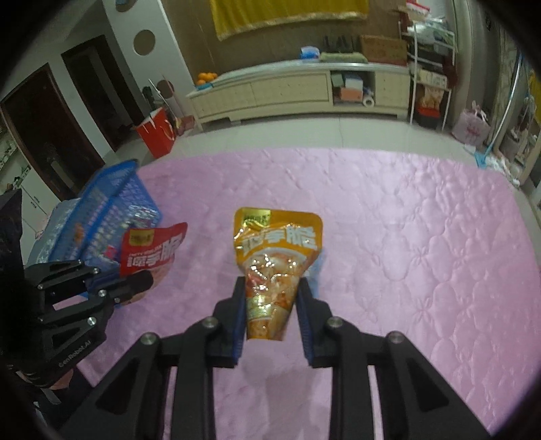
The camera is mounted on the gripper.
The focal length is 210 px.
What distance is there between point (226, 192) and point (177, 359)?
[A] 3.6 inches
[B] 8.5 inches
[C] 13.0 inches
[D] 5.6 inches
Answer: C
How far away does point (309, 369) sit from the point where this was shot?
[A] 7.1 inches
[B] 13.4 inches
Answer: A
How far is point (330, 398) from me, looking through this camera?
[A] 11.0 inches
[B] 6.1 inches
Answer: B
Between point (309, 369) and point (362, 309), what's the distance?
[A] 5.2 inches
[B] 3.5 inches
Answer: B
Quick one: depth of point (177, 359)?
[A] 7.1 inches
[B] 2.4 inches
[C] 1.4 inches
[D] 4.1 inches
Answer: B
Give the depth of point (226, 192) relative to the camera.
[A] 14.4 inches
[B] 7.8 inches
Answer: A
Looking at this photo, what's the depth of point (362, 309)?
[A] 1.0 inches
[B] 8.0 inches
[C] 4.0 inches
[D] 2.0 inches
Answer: B
